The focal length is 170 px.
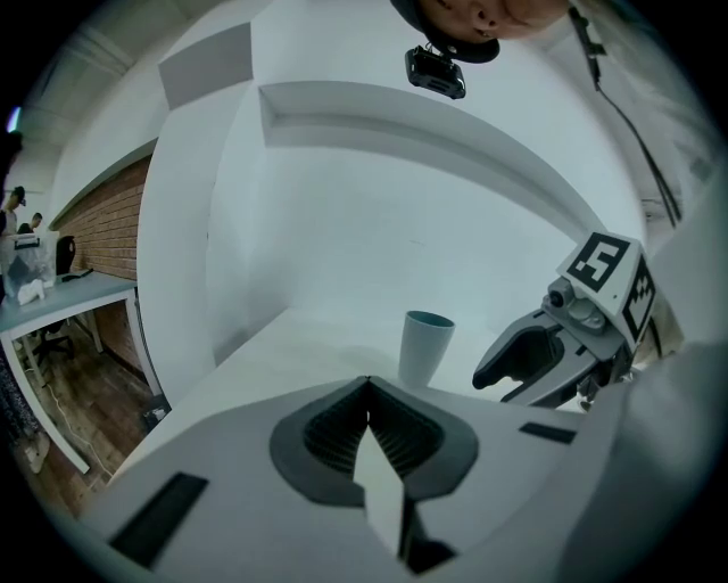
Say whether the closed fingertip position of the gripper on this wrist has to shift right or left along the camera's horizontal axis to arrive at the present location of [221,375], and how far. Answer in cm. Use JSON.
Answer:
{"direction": "left", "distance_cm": 22.5}

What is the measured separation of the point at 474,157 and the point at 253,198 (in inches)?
31.69

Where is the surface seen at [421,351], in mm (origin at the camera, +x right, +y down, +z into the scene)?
(82, 84, 228)

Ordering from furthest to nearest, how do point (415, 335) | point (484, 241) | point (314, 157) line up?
point (484, 241) > point (314, 157) > point (415, 335)

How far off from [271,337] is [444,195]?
667 mm

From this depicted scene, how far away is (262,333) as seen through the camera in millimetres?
359

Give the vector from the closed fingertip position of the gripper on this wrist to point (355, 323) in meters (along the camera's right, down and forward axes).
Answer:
(-0.032, 0.044, 0.405)

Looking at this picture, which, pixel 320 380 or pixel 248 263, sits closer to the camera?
pixel 320 380

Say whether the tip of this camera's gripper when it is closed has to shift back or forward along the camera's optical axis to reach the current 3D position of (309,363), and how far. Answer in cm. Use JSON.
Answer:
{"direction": "forward", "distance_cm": 17.8}

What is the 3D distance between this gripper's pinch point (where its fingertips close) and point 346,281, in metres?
0.452

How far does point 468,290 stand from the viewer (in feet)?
1.936

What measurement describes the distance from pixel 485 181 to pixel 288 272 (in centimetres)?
79.2

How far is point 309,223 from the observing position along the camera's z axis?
1.648 ft

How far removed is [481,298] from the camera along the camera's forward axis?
1.975 ft

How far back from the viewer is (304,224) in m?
0.501

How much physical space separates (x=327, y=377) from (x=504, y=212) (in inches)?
32.31

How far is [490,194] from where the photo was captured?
0.518 m

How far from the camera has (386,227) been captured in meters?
0.522

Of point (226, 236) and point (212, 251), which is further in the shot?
point (226, 236)

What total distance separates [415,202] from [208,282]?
644mm

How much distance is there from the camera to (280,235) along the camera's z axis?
1.647 feet

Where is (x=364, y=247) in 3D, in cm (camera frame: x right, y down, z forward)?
(0.4, -14.0, 53.1)

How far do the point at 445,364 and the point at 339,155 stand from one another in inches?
26.01

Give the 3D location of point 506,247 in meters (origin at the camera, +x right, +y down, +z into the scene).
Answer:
(0.581, -0.180, 0.567)

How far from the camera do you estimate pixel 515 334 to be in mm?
153

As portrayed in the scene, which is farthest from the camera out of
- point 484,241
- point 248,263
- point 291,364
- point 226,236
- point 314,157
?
point 484,241

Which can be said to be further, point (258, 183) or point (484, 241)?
point (484, 241)
